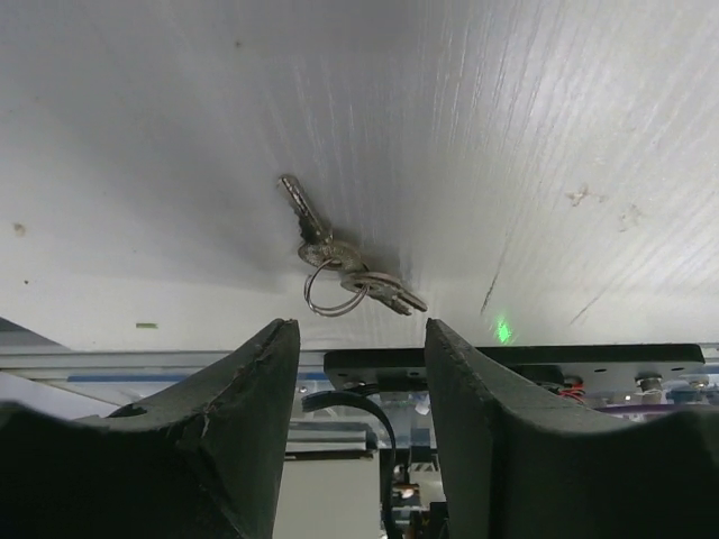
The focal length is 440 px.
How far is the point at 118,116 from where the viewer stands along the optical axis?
8.8 cm

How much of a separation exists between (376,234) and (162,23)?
0.240 feet

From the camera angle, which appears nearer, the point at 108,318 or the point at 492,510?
the point at 492,510

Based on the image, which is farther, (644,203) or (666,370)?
(666,370)

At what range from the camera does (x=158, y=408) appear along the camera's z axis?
72mm

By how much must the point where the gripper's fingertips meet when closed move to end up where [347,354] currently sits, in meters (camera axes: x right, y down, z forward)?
(-0.007, 0.026, 0.092)

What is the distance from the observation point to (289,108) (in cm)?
8.5

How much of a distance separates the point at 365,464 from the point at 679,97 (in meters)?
0.662

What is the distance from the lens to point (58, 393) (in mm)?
330

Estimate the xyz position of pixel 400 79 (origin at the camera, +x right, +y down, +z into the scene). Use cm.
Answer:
(0.7, -3.5, 7.9)

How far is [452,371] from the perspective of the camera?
0.101m

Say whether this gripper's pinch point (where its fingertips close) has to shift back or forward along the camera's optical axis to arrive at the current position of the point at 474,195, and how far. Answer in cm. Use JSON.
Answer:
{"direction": "back", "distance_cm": 4.0}

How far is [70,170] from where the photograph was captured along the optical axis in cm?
10.3

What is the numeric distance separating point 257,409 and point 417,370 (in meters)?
0.164

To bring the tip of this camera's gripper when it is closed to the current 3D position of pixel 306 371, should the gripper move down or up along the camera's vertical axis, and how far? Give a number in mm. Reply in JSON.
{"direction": "down", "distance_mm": 40}

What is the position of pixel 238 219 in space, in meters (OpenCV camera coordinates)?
(-0.033, -0.015, 0.121)

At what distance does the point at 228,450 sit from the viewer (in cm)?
7.6

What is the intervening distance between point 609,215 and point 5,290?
0.682 feet

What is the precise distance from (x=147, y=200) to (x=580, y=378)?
0.257 metres

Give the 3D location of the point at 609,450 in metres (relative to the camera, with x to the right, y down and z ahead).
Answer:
(0.024, 0.017, 0.041)

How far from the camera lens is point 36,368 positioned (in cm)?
28.1

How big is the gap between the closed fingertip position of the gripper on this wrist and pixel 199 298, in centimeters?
6.5

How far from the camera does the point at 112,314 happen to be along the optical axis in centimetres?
18.6

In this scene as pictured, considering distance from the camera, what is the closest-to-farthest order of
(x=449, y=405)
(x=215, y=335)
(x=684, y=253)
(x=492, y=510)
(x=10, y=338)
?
(x=492, y=510), (x=449, y=405), (x=684, y=253), (x=215, y=335), (x=10, y=338)

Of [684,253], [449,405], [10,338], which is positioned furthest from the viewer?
[10,338]

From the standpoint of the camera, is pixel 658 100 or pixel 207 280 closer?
pixel 658 100

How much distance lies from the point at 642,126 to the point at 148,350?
9.30 inches
